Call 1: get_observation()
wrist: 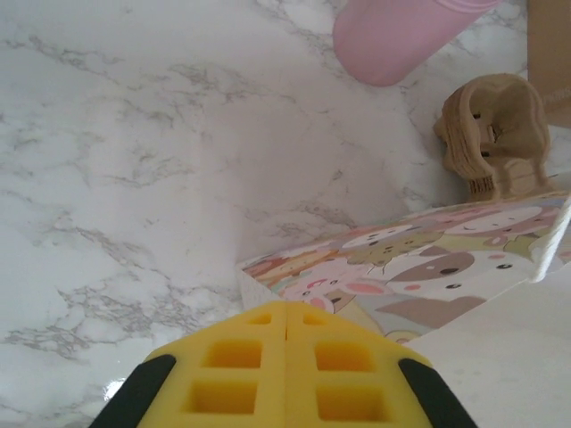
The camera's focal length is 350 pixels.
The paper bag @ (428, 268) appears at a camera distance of 0.134 m.
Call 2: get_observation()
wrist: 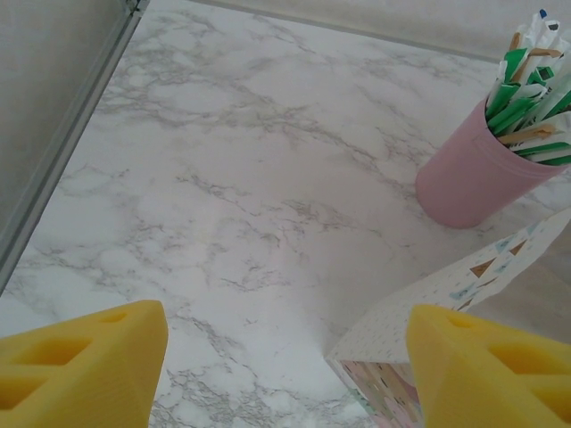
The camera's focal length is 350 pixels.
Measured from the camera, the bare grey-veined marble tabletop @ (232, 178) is 0.456 m away.
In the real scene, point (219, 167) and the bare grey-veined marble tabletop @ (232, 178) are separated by 0.025 m, point to point.
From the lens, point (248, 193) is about 0.450 m away.
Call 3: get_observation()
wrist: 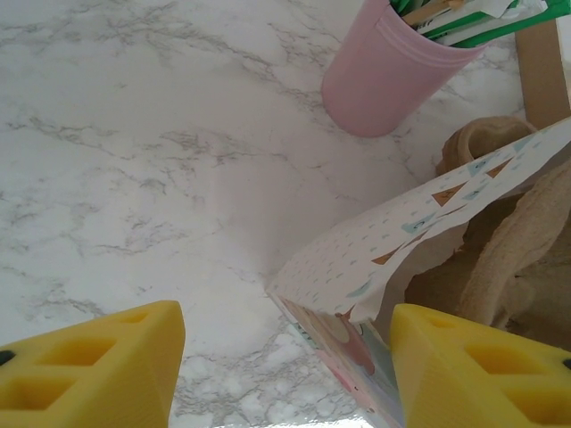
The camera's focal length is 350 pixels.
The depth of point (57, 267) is 0.314 m.
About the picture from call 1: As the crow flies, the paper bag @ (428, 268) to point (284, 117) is 0.272 m.
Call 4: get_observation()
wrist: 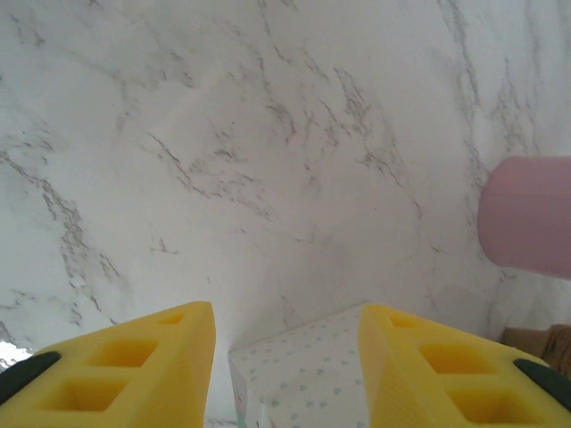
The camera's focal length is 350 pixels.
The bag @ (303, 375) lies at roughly 0.171 m from the camera.
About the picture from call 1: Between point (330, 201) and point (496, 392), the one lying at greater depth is point (330, 201).
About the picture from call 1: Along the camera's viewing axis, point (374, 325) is 0.103 m out.
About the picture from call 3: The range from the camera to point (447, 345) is 0.068 m.
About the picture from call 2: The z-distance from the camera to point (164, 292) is 0.394 m.
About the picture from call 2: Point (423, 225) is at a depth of 0.453 m.
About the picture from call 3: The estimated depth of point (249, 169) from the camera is 0.366 m.
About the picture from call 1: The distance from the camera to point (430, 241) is 0.170 m.
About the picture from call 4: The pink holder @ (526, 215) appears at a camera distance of 0.275 m.
